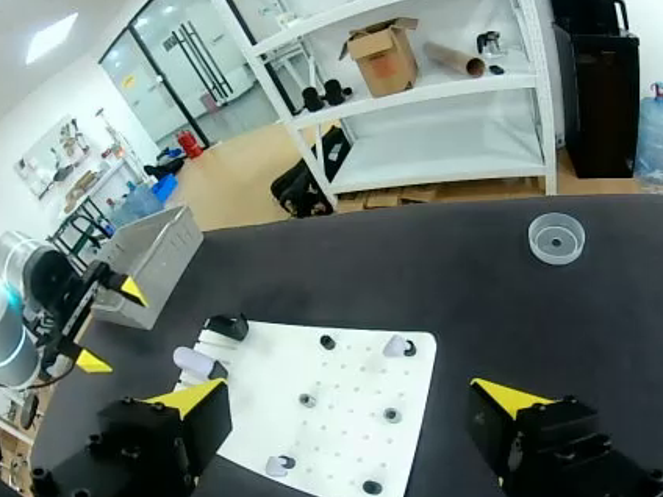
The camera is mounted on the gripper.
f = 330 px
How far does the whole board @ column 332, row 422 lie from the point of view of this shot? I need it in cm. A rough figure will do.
around 25 centimeters

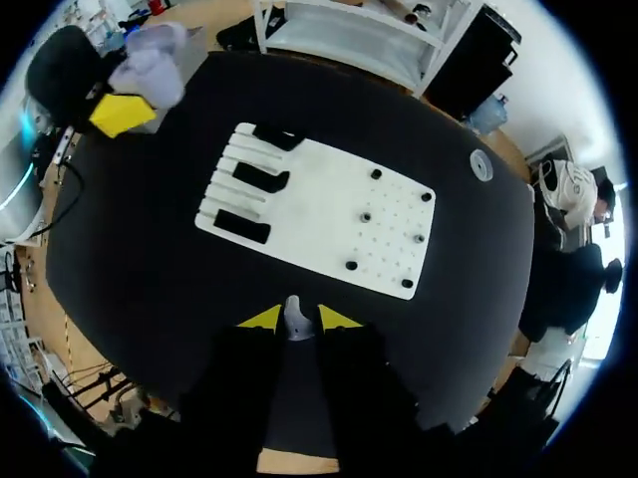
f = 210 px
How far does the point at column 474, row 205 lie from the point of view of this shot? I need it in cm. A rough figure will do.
around 28 centimeters

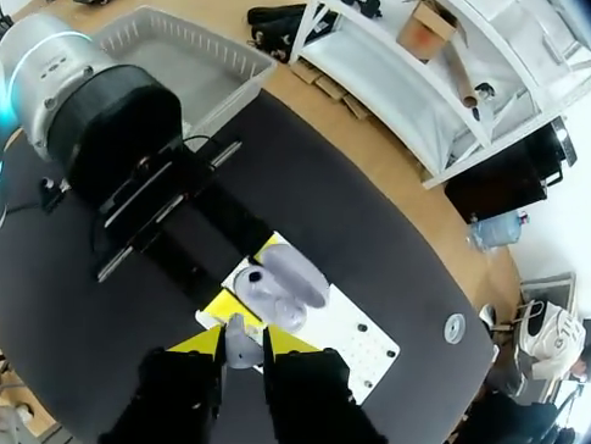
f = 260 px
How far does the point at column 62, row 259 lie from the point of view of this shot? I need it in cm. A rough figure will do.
around 25 centimeters

